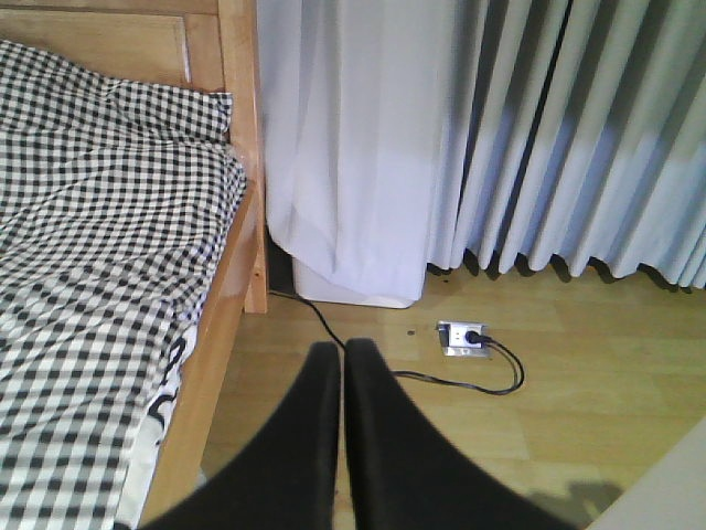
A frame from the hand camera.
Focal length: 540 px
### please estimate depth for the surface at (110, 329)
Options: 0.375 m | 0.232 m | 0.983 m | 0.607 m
0.607 m

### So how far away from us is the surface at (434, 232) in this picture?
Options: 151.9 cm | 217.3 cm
151.9 cm

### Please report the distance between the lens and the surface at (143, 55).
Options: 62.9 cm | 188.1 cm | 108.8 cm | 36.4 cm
108.8 cm

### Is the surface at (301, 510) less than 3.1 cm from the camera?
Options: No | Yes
No

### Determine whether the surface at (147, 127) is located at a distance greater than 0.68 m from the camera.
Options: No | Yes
Yes

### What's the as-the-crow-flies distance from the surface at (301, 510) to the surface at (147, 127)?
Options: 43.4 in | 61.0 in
43.4 in

